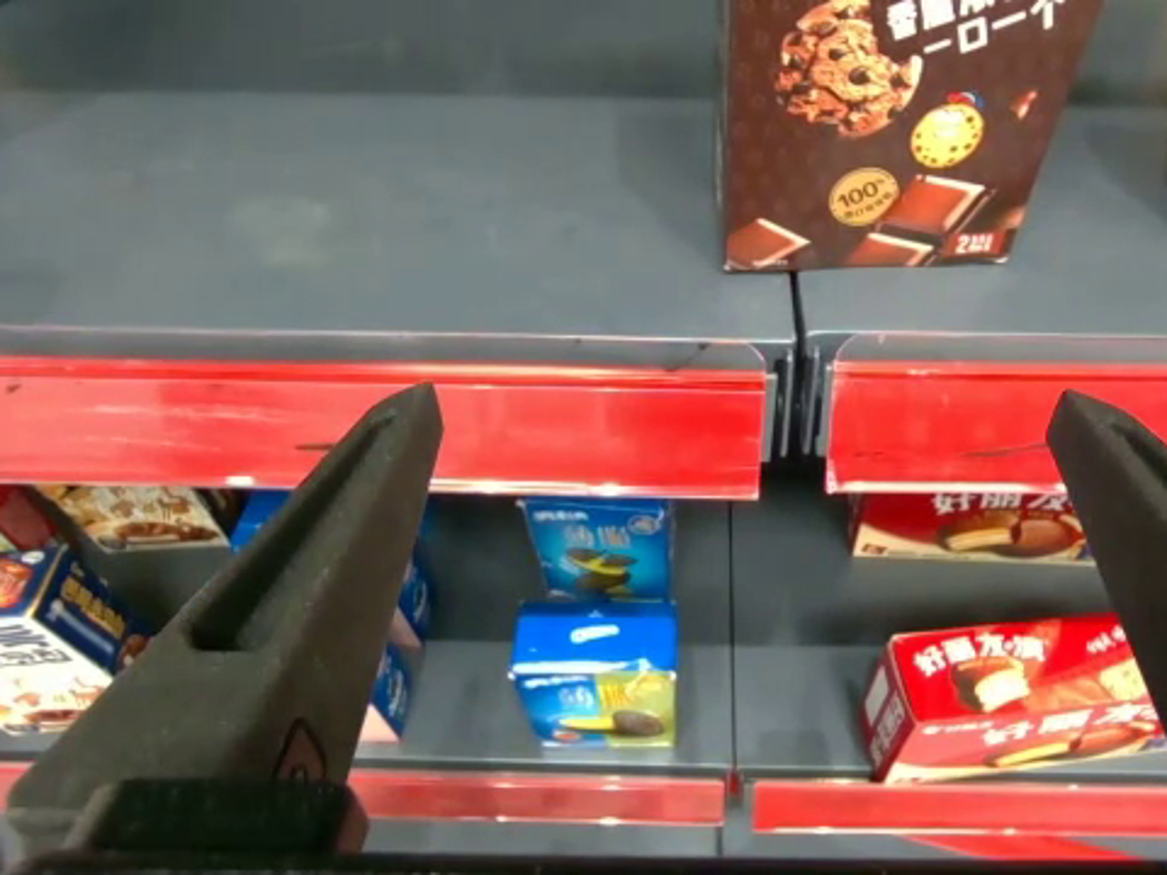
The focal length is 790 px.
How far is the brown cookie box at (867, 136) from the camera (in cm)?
23.2
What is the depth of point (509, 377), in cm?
23.7
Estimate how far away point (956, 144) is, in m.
0.23
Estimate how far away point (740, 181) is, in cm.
23.5
